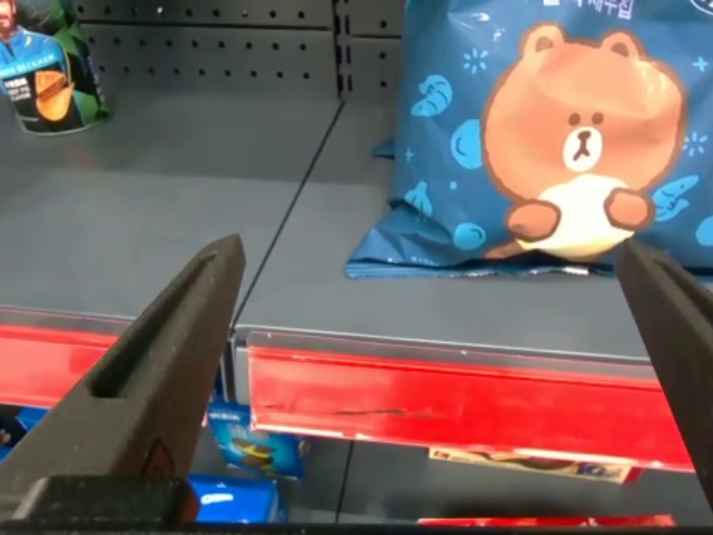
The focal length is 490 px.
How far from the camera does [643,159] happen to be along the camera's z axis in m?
0.200

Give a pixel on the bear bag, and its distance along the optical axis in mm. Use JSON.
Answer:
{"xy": [571, 134], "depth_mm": 199}

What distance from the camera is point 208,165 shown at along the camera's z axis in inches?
14.31

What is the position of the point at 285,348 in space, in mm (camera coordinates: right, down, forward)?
(-32, 37, 227)

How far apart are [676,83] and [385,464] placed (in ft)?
1.831

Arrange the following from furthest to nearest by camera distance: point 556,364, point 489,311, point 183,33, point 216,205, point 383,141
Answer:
point 183,33, point 383,141, point 216,205, point 489,311, point 556,364

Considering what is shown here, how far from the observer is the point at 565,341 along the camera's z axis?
0.215m

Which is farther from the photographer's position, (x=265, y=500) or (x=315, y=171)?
(x=265, y=500)

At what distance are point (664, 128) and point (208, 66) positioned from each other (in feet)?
1.358

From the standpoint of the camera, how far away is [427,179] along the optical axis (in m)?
0.226

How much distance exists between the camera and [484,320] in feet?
0.749

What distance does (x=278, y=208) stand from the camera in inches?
12.38

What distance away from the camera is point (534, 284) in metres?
0.246

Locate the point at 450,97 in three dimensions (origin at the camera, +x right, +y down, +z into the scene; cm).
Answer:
(4.2, -7.5, 21.0)

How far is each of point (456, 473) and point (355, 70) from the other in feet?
1.621

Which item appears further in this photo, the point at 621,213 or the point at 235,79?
the point at 235,79

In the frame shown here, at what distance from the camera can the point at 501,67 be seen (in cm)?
19.8

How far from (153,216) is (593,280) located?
10.35 inches
